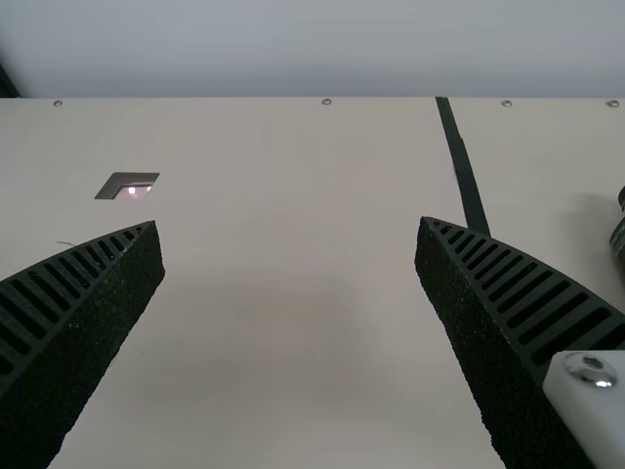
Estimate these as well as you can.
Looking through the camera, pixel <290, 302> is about 32.9 cm away.
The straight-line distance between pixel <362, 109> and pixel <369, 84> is 9.0 cm.
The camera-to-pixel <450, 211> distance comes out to 39.6 cm.
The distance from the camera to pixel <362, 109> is 55.3 cm.
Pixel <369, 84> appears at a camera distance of 61.5 cm.
